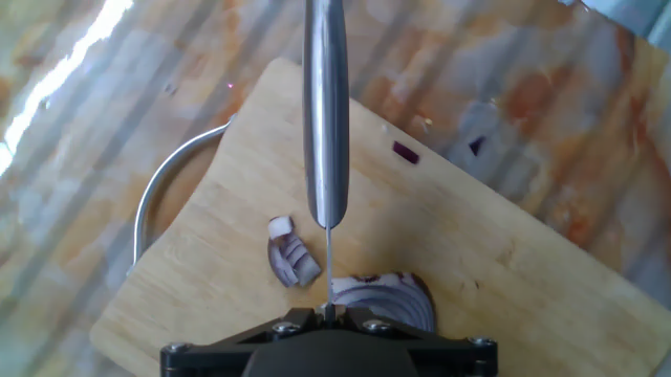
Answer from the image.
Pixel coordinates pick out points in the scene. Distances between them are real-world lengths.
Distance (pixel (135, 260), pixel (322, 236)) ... 128 mm
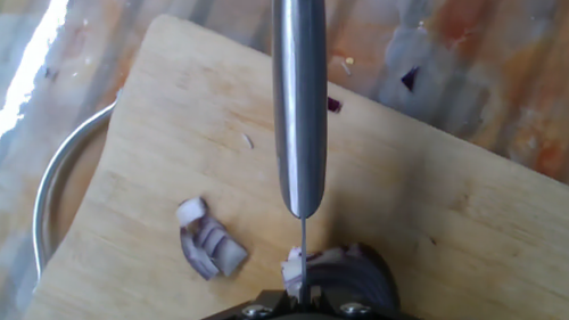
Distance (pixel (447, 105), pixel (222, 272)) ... 164 mm
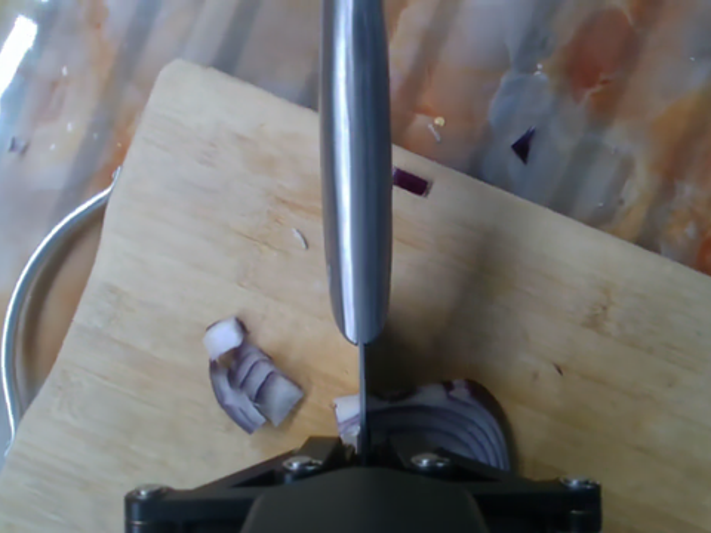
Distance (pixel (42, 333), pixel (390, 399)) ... 153 mm
